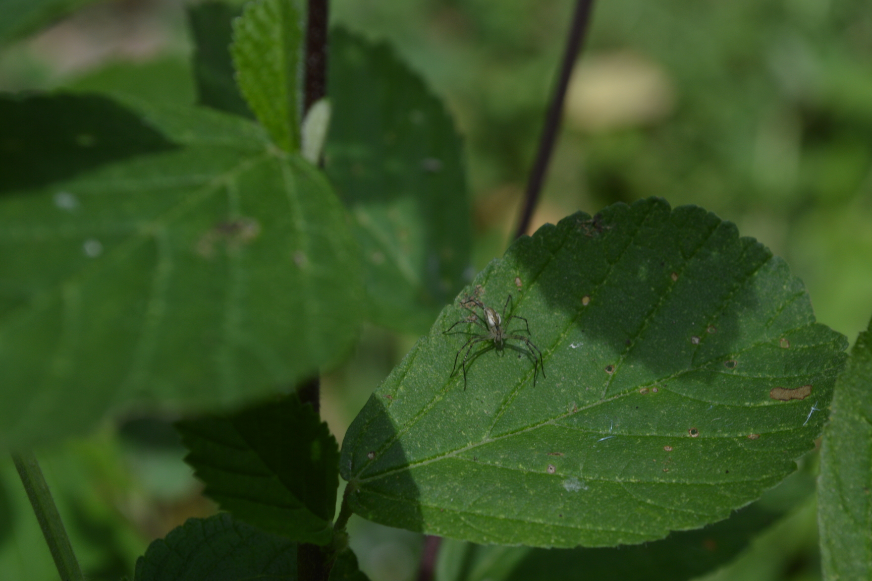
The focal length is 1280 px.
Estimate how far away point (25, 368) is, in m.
0.182
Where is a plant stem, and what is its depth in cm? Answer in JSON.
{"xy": [54, 534], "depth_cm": 22.8}
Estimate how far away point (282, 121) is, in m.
0.220
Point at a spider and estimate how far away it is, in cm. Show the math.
Position in the image: (493, 335)
Opposite edges: (455, 322), (543, 358)
Size in pixels = sqrt((543 - 455)^2 + (358 - 322)^2) = 95 px
Physical size: about 1.8 cm
Distance from the camera = focal length * physical size / size in pixels = 1280 * 1.8 / 95 = 24.3 cm
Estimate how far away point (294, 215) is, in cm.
20.6
